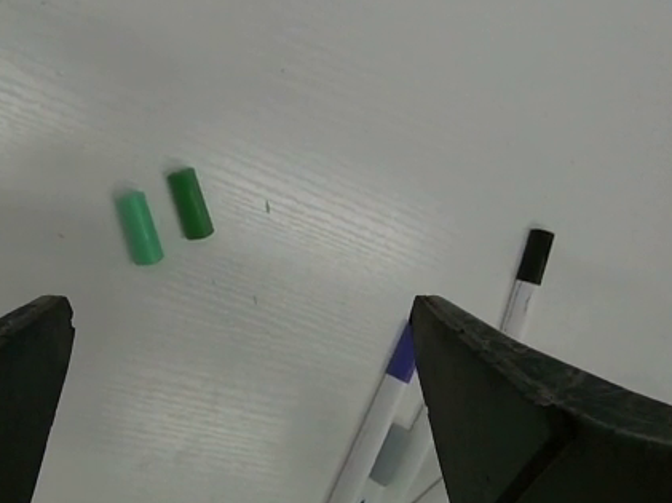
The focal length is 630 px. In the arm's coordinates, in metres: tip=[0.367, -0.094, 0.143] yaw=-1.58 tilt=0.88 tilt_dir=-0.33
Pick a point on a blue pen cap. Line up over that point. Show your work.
Blue pen cap: pixel (399, 369)
Where the gripper would land: (148, 259)
Error right in the picture ≈ 0.127 m
Error up in the picture ≈ -0.062 m
Picture right, in the arm's axes = (cos(yaw), sin(yaw)) = (cos(-1.58), sin(-1.58)) = (-0.009, -1.000)
Picture up, in the arm's axes = (-sin(yaw), cos(yaw)) = (1.000, -0.009)
Move = error right * picture right + error up * picture up = 0.127 * (-0.009, -1.000) + (-0.062) * (1.000, -0.009) = (-0.063, -0.126) m
Target = tip + move = (0.367, -0.094) + (-0.063, -0.126) = (0.304, -0.220) m
Distance to move = sqrt((-0.063)^2 + (-0.126)^2) = 0.141 m
Lined up before the move (within 0.02 m)? 0.141 >= 0.02, so no
